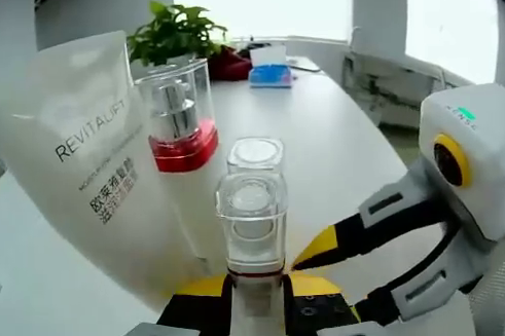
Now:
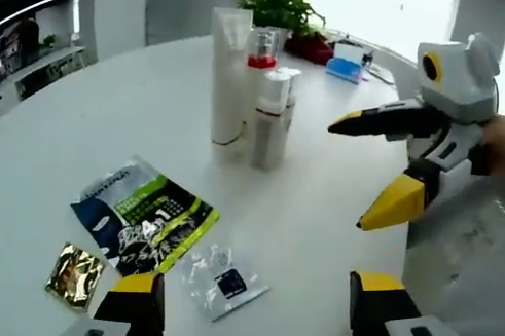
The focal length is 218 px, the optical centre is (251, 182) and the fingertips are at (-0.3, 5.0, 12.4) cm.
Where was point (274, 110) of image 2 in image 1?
[265, 268]
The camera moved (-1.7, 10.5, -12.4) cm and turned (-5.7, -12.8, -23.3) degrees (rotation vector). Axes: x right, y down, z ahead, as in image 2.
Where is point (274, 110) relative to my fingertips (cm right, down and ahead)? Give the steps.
Same point in image 1: (265, 268)
Lens distortion: small
Without the rotation = (265, 268) rotated by (5.7, 12.8, 23.3) degrees = (282, 254)
Disparity in y = 254 - 110 = 144 px
Pixels from centre = 254 - 182 = 72 px
Depth = (focal length × move down - pixels from centre × move ahead) / disparity = (218 × 10.5 - 72 × (-12.4)) / 144 = (2289 - (-892.8)) / 144 = 3181.8 / 144 = 22.1 cm
Right of the camera ≈ 2.4 cm
Down from the camera ≈ -7.7 cm
Offset = (right, down, depth) - fingertips = (2.4, -7.7, 22.1) - (-0.3, 5.0, 12.4) = (2.7, -12.7, 9.7) cm
Would the fingertips close on that exact spot? no
